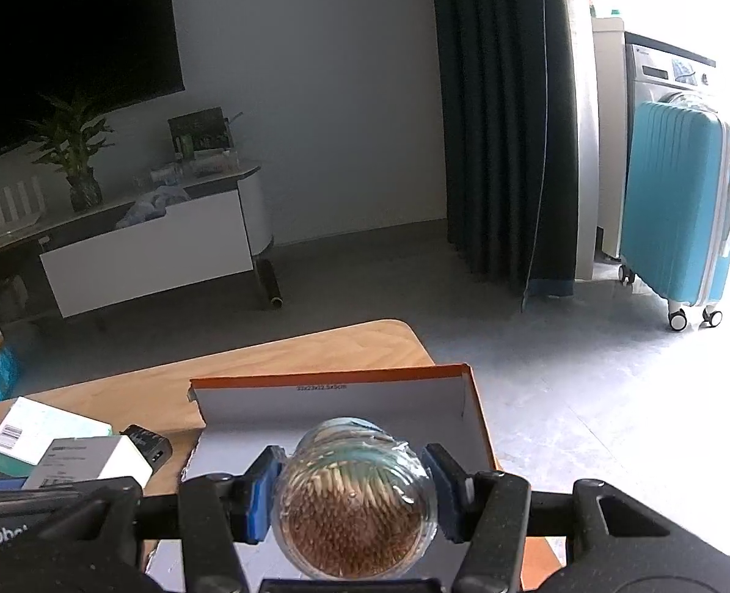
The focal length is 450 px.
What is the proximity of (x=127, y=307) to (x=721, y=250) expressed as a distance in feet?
6.08

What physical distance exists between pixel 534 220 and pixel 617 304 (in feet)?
1.25

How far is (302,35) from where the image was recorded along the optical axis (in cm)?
130.3

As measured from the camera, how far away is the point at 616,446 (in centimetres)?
72.9

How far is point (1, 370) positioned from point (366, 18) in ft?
5.19

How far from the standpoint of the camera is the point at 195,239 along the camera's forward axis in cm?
109.7

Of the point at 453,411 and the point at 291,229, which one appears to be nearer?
the point at 453,411

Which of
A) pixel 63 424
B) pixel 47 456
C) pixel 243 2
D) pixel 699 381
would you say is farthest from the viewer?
pixel 243 2

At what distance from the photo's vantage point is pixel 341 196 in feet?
5.23

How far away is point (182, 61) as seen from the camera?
125.2cm

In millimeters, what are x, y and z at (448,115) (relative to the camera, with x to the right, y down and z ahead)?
(272, -594, 1398)

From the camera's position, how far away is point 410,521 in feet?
0.34

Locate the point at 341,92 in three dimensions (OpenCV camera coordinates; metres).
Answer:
(-0.074, -0.680, 1.412)

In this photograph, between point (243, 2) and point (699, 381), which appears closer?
point (699, 381)

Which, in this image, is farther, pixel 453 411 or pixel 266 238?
pixel 266 238

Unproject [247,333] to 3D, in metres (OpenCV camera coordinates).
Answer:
(-0.322, 0.099, 1.228)

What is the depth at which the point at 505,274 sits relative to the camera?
1.31m

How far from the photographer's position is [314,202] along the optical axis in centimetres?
158.5

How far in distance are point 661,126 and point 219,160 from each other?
124.3 cm

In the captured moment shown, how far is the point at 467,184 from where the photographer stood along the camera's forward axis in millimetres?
1341

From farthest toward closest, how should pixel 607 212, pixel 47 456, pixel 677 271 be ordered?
pixel 607 212, pixel 677 271, pixel 47 456

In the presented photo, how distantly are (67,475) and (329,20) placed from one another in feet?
4.94

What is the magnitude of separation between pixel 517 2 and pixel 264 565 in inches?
46.89
